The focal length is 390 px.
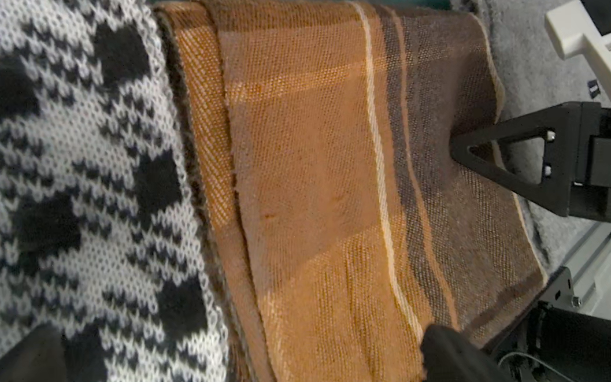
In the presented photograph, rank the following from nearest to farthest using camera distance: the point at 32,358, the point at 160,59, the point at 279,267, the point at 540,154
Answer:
the point at 32,358
the point at 160,59
the point at 279,267
the point at 540,154

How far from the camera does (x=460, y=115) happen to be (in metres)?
0.298

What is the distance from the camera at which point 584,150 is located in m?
0.266

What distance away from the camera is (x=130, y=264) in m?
0.128

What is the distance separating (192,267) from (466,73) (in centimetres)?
24.9

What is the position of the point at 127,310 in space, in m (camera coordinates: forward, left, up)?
(0.127, 0.060, -0.037)

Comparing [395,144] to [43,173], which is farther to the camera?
[395,144]

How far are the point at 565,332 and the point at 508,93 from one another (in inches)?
8.17

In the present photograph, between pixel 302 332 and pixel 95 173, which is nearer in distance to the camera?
pixel 95 173

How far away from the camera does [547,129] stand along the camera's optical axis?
0.911 feet

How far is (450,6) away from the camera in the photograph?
34.9cm

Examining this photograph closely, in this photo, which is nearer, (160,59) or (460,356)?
(460,356)

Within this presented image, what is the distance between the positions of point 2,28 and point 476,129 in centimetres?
30.6

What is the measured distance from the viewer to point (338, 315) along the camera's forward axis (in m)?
0.213

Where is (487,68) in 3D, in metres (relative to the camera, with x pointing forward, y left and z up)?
(0.320, -0.139, 0.092)

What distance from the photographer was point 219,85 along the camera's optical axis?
0.154 m

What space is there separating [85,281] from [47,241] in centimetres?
1.7

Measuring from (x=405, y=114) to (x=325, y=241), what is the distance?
9.8 cm

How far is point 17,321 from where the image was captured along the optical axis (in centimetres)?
10.5

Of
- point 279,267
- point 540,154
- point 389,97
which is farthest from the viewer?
point 540,154

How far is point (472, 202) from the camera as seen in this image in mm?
307

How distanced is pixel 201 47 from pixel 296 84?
5.2 cm

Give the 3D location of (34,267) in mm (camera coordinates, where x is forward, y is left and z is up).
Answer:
(107, 79, -21)
